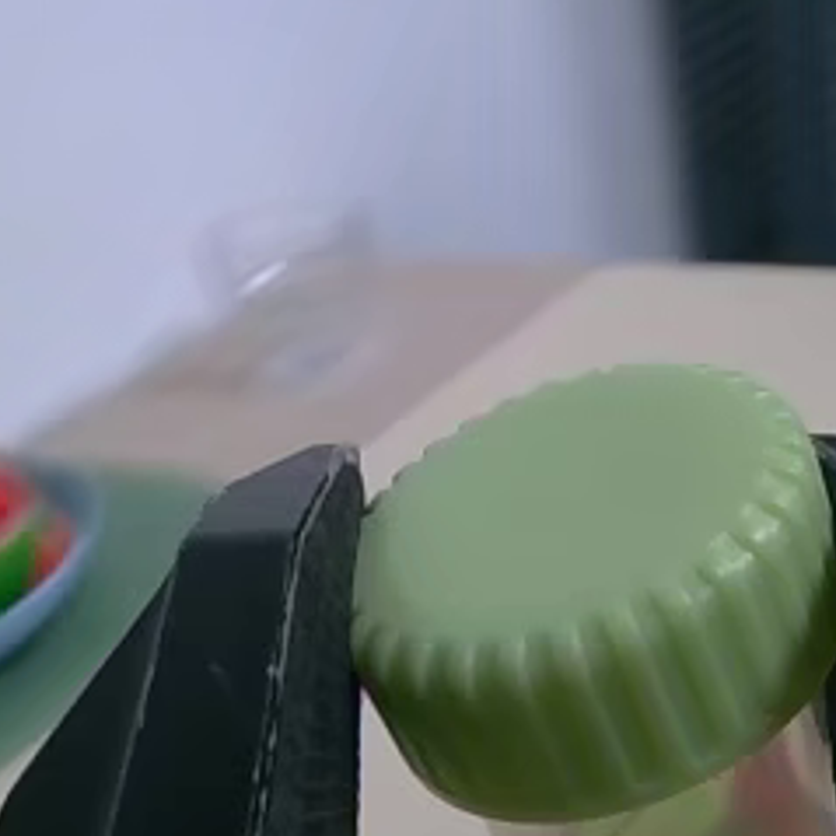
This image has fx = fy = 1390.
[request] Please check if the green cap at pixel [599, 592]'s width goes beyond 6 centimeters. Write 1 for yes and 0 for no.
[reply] 0
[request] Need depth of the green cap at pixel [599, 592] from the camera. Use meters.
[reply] 0.078 meters.
